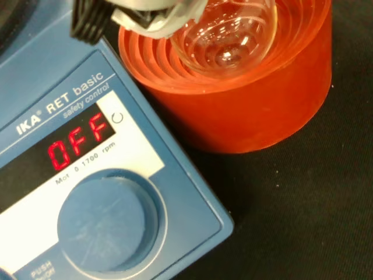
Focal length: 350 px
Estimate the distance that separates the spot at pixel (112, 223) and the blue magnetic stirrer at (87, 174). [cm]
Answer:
2.7 centimeters
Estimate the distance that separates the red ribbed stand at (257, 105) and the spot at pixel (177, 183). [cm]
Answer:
4.5 centimeters
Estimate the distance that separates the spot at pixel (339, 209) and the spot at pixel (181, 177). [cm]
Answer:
6.6 centimeters
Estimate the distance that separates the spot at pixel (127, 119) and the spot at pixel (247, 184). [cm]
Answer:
6.2 centimeters
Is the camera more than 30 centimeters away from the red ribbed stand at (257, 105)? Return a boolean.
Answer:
false
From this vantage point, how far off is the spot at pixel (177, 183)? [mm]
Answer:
132 millimeters
